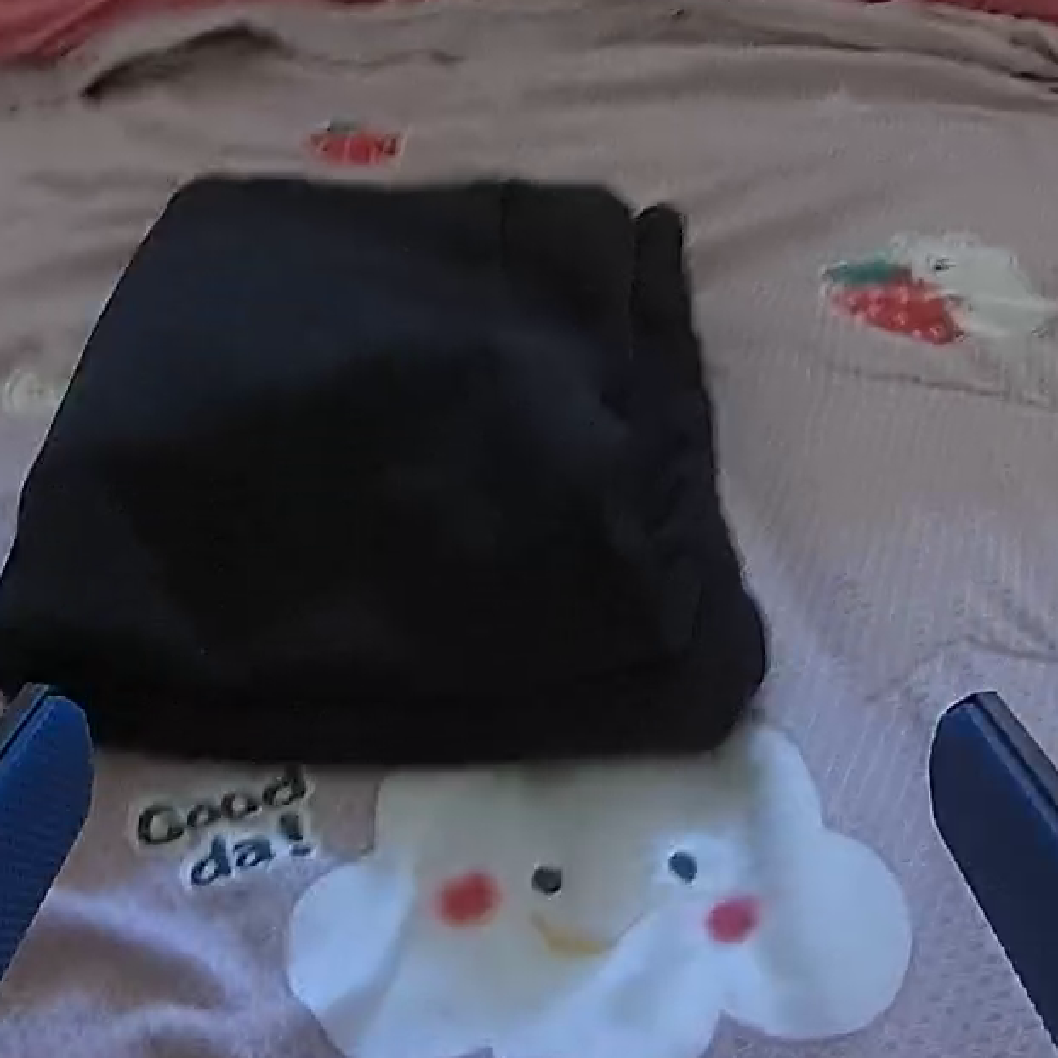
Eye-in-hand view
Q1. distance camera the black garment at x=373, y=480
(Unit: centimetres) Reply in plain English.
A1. Depth: 26.7cm.

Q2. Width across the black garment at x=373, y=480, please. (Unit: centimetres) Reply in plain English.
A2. Around 18.8cm, I'd say.

